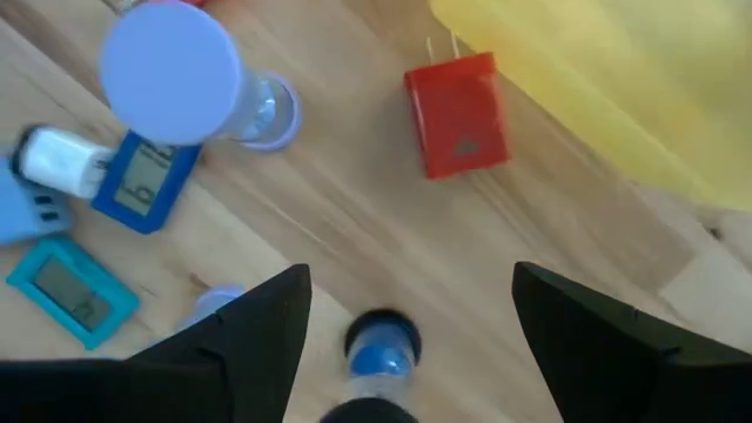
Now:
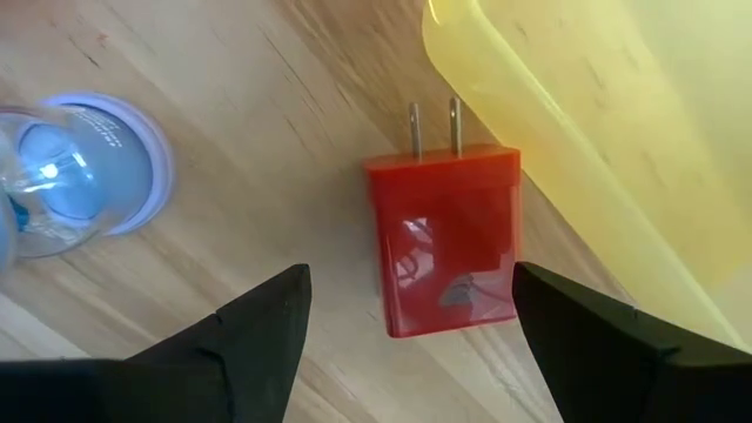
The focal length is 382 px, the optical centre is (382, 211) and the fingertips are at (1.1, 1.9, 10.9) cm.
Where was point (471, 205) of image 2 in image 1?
[466, 87]
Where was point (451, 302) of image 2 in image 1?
[463, 153]
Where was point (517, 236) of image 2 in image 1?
[499, 105]
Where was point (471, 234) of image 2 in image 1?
[469, 106]
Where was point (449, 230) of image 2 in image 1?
[455, 105]
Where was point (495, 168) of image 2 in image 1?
[478, 63]
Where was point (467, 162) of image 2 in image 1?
[460, 61]
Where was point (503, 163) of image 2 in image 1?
[483, 59]
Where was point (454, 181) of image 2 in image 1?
[453, 73]
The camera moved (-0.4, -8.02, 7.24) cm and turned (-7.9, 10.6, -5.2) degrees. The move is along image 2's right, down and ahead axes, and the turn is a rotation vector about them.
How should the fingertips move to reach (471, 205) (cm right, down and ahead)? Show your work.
In image 1: (466, 87)
Lens distortion: small
Corrected for the turn = (466, 87) rotated by (7.9, -10.6, 5.2) degrees = (410, 35)
Parallax in y = 35 − 205 = -170 px
Pixels from centre = 35 − 211 = -176 px
Depth = (focal length × move down − pixels from centre × move ahead) / parallax = (382 × (-8.02) − (-176) × 7.24) / (-170) = (-3063.64 − (-1274.24)) / (-170) = -1789.4 / (-170) = 10.5 cm
Right of the camera = (x − centre x) × depth / focal length = (471 − 382) × 10.5 / 382 = 2.4 cm
Down from the camera = (y − centre y) × depth / focal length = (205 − 211) × 10.5 / 382 = -0.2 cm
Offset = (right, down, depth) − fingertips = (2.4, -0.2, 10.5) − (1.1, 1.9, 10.9) = (1.3, -2.1, -0.4) cm
Between the fingers? no
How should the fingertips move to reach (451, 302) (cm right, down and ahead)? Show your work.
In image 1: (463, 153)
Lens distortion: small
Corrected for the turn = (463, 153) rotated by (7.9, -10.6, 5.2) degrees = (400, 104)
Parallax in y = 104 − 302 = -198 px
Pixels from centre = 104 − 211 = -107 px
Depth = (focal length × move down − pixels from centre × move ahead) / parallax = (382 × (-8.02) − (-107) × 7.24) / (-198) = (-3063.64 − (-774.68)) / (-198) = -2288.96 / (-198) = 11.6 cm
Right of the camera = (x − centre x) × depth / focal length = (451 − 382) × 11.6 / 382 = 2.1 cm
Down from the camera = (y − centre y) × depth / focal length = (302 − 211) × 11.6 / 382 = 2.8 cm
Offset = (right, down, depth) − fingertips = (2.1, 2.8, 11.6) − (1.1, 1.9, 10.9) = (1.0, 0.9, 0.7) cm
Between the fingers? maybe
